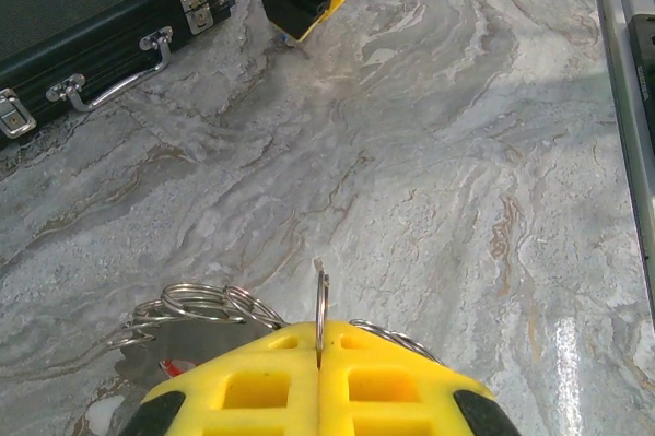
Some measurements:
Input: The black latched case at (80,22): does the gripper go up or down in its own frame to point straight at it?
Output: up
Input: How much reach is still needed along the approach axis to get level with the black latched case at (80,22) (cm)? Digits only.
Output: 33
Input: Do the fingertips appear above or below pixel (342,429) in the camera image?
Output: above
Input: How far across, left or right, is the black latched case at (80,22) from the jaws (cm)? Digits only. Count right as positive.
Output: -21
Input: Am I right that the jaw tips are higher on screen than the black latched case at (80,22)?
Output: no
